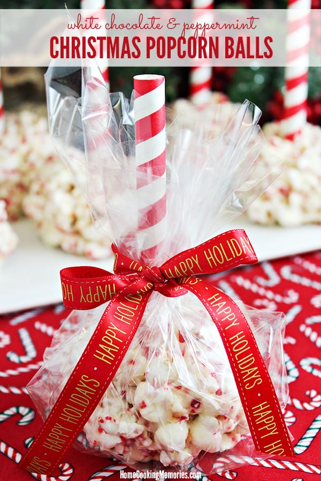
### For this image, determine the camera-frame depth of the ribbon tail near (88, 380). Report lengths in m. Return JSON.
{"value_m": 0.377}

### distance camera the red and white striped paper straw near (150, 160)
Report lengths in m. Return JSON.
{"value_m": 0.388}

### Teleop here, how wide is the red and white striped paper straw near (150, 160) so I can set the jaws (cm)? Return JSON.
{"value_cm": 1.2}

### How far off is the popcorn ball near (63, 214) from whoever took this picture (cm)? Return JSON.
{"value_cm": 57.0}

